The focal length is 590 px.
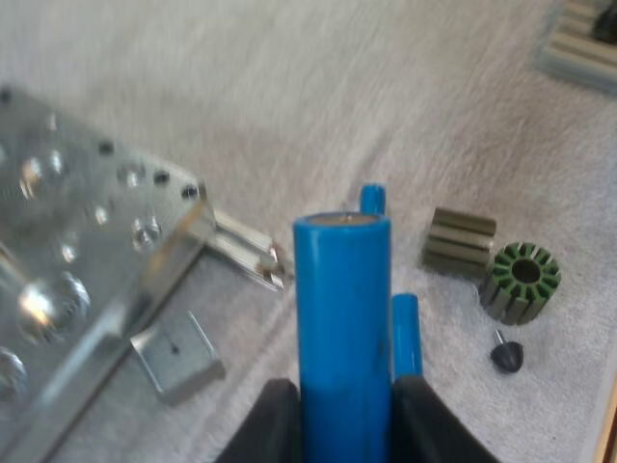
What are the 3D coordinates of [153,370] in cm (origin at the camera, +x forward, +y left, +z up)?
(34.8, 9.8, -7.6)

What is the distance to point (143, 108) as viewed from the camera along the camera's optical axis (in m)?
0.48

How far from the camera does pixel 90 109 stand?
481 millimetres

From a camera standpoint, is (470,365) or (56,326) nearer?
(56,326)

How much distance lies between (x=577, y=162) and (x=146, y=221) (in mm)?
311

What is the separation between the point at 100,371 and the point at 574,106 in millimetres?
393

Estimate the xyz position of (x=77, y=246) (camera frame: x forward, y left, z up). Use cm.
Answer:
(35.7, 14.7, -0.3)

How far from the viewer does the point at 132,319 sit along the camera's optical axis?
14.22 inches

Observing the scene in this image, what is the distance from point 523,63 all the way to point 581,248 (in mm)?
172

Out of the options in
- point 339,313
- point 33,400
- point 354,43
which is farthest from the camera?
point 354,43

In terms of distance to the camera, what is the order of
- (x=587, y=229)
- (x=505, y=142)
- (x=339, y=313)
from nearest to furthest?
(x=339, y=313), (x=587, y=229), (x=505, y=142)

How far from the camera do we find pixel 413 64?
49.1 cm

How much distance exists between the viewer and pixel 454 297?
39.2 centimetres

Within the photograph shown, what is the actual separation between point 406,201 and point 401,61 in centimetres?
13.7

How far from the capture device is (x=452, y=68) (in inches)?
19.18

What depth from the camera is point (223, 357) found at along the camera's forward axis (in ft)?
1.25

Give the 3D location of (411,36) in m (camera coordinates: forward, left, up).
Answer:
(0.506, -0.078, 0.177)

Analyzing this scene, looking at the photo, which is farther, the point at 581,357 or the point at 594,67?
the point at 594,67

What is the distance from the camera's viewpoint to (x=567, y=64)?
18.61 inches

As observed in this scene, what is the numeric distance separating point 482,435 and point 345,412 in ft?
0.95

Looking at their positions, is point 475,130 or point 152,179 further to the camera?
point 475,130

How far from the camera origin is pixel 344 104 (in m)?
0.47

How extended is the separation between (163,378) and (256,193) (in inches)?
6.12
